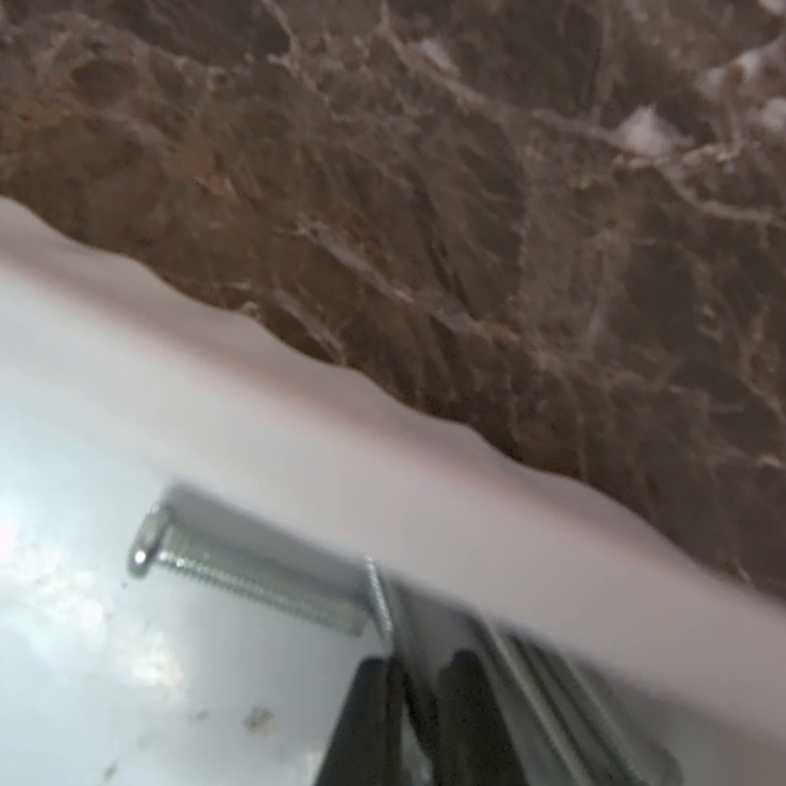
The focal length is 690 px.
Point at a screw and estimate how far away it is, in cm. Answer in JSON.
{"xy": [172, 544], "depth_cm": 9.8}
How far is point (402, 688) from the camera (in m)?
0.096
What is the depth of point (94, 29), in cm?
9.4
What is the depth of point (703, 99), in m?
0.100
